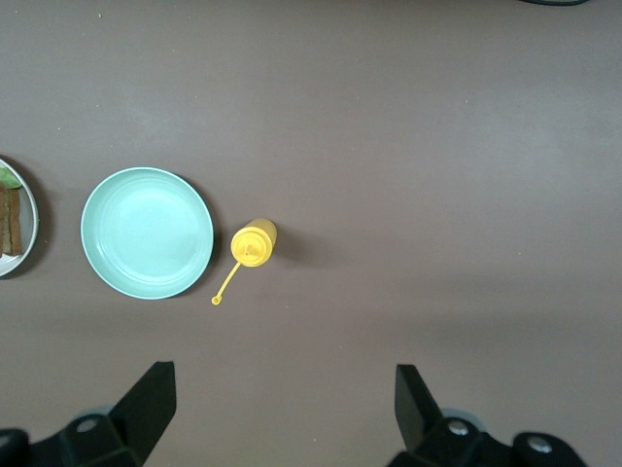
1. Teleop here, how wide is the green plate located at (x=148, y=229) so I can set the jaws (m)? Leave out the unit.
0.199
2. Distance from the yellow squeeze bottle located at (x=254, y=242) to the green plate located at (x=148, y=229) (m)? Leave out the unit.
0.236
3. Camera-wise, the yellow squeeze bottle or the green plate located at (x=148, y=229), which is closer?
yellow squeeze bottle
